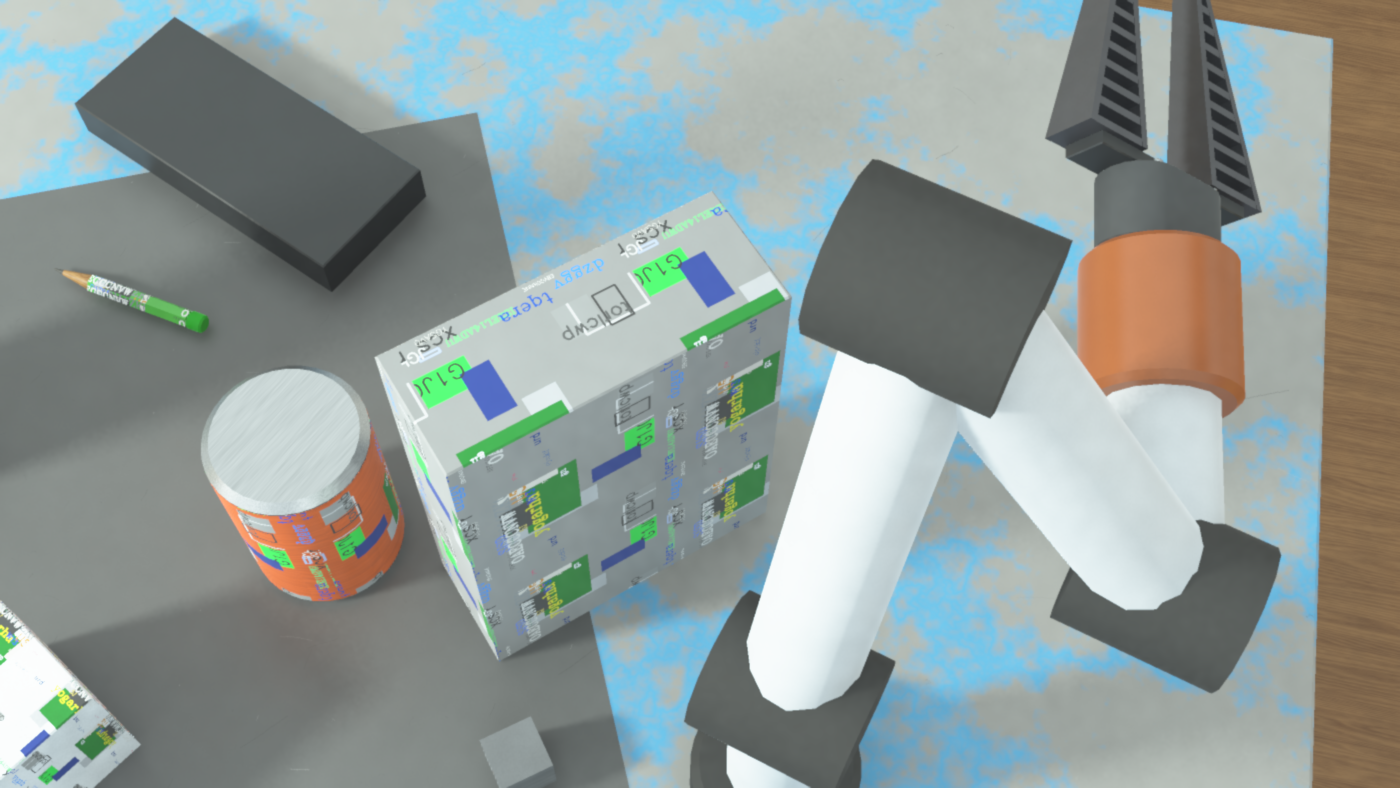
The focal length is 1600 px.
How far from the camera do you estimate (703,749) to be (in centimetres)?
71.5

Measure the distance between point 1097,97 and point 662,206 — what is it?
0.330 m

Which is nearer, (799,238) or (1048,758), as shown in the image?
(1048,758)

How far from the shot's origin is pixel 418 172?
0.876 metres

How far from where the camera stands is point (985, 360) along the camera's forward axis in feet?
1.499

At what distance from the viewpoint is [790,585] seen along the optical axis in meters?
0.561

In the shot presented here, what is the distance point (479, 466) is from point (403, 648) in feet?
0.681

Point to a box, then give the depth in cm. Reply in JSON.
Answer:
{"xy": [253, 152], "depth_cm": 87.9}

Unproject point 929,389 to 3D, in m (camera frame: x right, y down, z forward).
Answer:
(0.069, -0.001, 0.481)

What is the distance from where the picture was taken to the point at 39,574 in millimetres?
787

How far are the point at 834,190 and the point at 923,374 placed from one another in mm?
448

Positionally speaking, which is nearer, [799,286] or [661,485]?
[661,485]

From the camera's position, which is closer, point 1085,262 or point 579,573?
point 1085,262

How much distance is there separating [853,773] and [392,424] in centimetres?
29.8

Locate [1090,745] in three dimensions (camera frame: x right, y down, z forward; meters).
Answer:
(0.184, 0.165, 0.754)

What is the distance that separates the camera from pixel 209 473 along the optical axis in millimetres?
696

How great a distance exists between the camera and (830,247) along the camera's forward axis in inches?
18.25

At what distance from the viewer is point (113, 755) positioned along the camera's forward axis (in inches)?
28.84
